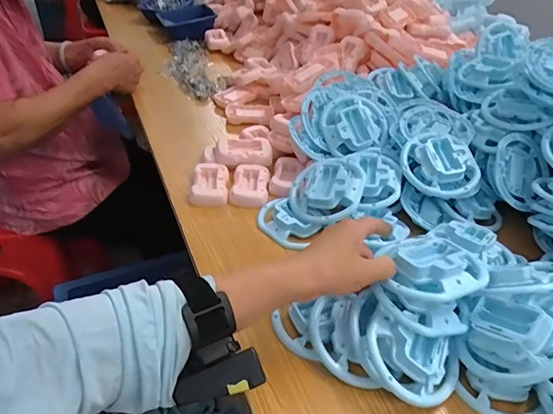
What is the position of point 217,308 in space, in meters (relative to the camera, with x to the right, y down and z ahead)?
(-0.043, 0.075, 0.324)

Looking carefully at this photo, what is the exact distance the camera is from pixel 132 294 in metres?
0.308

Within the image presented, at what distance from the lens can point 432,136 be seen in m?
0.601

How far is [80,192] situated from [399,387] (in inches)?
28.28

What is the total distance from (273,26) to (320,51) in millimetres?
241

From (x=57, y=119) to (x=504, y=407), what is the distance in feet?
2.374

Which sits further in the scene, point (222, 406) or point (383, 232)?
point (222, 406)

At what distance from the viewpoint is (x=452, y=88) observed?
2.296ft

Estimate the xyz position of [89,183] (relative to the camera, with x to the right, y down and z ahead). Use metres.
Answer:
(-0.373, -0.047, 0.877)

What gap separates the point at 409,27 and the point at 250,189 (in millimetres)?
521

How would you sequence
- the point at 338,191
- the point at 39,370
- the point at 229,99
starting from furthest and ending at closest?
the point at 229,99 > the point at 338,191 > the point at 39,370

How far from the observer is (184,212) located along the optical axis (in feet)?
1.940

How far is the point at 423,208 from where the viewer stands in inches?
23.46

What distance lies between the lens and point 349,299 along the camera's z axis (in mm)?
445

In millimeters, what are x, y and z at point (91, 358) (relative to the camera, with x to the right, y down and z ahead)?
(-119, 98, 283)

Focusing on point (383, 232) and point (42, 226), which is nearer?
point (383, 232)

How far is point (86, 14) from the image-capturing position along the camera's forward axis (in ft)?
6.195

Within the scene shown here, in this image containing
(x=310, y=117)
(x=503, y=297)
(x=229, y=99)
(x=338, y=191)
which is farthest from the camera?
(x=229, y=99)

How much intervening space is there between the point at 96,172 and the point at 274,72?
1.384 feet

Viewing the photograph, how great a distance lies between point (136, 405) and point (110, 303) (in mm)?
80

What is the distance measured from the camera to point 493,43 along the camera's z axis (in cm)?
75.6

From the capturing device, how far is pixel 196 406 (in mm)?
1056

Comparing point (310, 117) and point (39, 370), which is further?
point (310, 117)
